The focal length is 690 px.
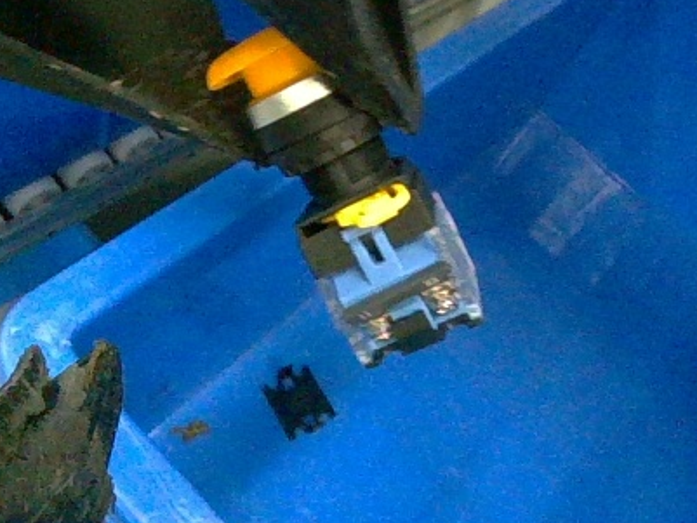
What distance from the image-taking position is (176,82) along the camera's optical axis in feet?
0.484

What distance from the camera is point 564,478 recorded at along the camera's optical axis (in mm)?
409

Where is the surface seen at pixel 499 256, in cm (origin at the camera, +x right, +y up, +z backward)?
(10.6, 0.4, -48.6)

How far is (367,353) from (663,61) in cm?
43.8

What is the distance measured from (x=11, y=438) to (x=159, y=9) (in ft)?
0.328

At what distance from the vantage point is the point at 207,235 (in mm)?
222

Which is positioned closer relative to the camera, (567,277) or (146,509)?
(146,509)

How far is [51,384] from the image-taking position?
89mm

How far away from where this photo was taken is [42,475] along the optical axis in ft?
0.267

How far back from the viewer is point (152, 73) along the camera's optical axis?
0.144 meters

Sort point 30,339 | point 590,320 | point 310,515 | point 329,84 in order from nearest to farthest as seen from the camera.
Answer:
point 329,84 → point 30,339 → point 310,515 → point 590,320

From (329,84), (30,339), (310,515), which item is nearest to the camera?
(329,84)

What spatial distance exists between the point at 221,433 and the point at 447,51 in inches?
8.63

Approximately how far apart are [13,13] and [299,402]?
11.19 inches

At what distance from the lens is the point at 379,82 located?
127 mm

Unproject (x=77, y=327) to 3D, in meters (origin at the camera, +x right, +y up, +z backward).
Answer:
(-0.074, -0.018, -0.191)

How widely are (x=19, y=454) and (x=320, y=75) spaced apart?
0.087 meters

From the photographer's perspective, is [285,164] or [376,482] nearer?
[285,164]

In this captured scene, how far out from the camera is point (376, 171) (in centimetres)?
14.4

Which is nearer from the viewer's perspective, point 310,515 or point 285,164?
point 285,164

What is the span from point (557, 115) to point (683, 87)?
105 millimetres

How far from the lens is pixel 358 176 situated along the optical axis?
143 mm

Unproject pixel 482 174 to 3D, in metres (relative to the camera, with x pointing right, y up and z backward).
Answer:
(0.101, 0.066, -0.518)
